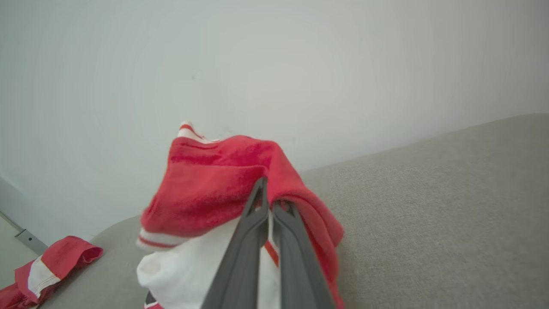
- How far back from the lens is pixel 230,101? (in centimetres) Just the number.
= 52.4
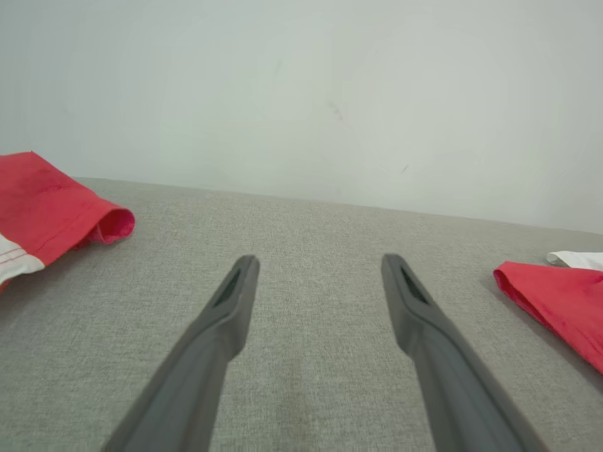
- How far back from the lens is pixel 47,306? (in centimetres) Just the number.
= 18.0
